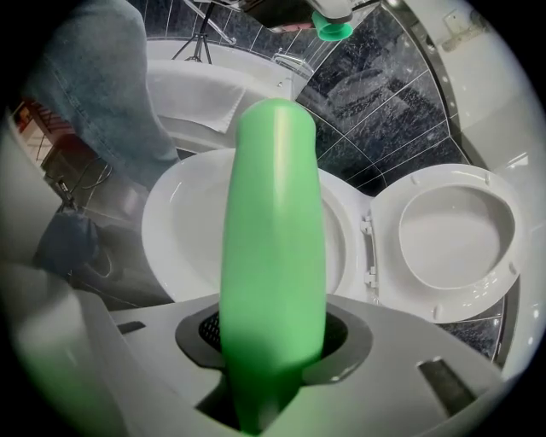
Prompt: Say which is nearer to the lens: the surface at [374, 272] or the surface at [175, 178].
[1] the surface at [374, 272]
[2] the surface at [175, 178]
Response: [2]

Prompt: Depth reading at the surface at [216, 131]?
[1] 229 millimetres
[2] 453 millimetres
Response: [2]

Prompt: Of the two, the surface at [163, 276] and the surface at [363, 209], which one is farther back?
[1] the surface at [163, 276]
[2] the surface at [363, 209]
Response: [2]

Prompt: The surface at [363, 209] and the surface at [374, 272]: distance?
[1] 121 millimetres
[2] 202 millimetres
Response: [2]

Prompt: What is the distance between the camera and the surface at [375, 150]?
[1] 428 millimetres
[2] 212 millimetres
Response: [1]

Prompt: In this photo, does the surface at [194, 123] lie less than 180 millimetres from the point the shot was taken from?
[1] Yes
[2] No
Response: [2]

